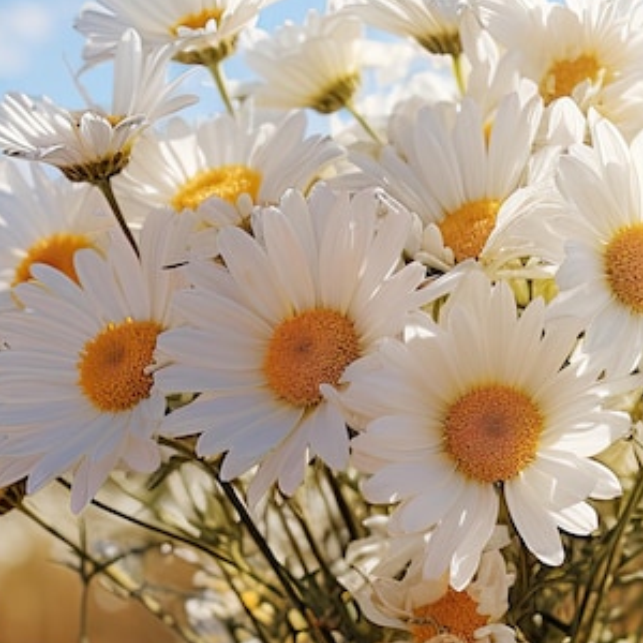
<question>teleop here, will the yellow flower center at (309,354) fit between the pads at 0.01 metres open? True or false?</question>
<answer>false</answer>
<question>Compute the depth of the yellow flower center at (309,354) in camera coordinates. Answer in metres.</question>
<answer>about 0.478 metres</answer>
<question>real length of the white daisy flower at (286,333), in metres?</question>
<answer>about 0.063 metres</answer>
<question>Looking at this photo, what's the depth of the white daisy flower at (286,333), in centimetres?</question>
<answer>about 48.2 centimetres</answer>
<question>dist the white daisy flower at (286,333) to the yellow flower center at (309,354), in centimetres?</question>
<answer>about 0.8 centimetres</answer>
